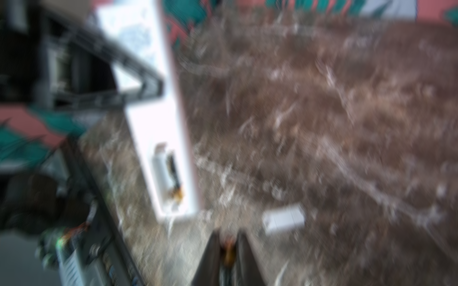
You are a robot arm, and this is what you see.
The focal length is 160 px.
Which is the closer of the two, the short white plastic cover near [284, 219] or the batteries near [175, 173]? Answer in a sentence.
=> Looking at the short white plastic cover near [284, 219] and the batteries near [175, 173], what sits nearer the lens is the batteries.
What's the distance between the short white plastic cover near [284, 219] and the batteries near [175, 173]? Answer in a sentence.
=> Going straight from the short white plastic cover near [284, 219] to the batteries near [175, 173] covers 7.3 inches.
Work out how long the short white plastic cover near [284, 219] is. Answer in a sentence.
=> Based on the photo, the length of the short white plastic cover near [284, 219] is estimated at 2.5 inches.
